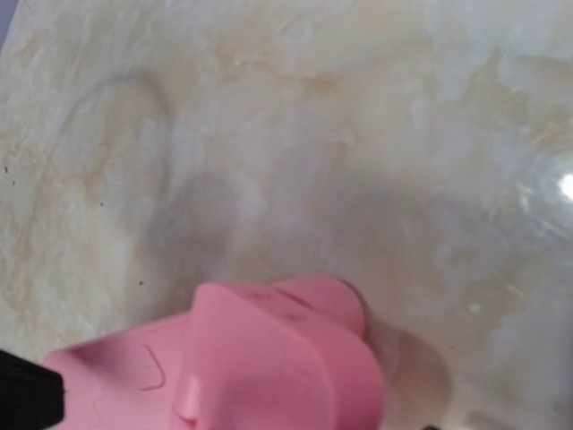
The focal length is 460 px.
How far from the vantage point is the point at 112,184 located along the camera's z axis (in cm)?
23.9

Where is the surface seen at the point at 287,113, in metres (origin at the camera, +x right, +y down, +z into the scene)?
(0.002, -0.038, 0.166)

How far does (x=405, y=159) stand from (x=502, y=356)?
63 mm

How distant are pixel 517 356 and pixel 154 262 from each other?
0.158 meters

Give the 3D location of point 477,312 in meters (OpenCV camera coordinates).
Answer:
(0.054, 0.026, 0.118)

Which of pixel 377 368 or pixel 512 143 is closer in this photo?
pixel 377 368

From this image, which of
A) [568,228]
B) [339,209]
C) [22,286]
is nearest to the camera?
[568,228]

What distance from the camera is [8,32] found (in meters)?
0.414

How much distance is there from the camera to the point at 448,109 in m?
0.128

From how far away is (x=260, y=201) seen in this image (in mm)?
170

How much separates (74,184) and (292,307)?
213mm

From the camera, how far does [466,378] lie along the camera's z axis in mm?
117

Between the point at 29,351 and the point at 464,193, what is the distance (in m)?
0.309

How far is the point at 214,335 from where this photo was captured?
0.107 meters

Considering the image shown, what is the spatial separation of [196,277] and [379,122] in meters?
0.099

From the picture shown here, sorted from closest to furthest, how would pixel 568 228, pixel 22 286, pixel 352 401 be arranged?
pixel 352 401
pixel 568 228
pixel 22 286

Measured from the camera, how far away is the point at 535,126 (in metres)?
0.112

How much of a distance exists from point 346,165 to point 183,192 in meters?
0.082

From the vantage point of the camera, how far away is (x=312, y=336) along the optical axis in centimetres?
9.0

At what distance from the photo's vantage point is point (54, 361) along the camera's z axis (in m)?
0.163

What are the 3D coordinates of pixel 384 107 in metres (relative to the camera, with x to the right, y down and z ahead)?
(0.033, -0.034, 0.141)

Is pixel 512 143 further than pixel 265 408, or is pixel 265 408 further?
pixel 512 143

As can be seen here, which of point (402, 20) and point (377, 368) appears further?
point (402, 20)
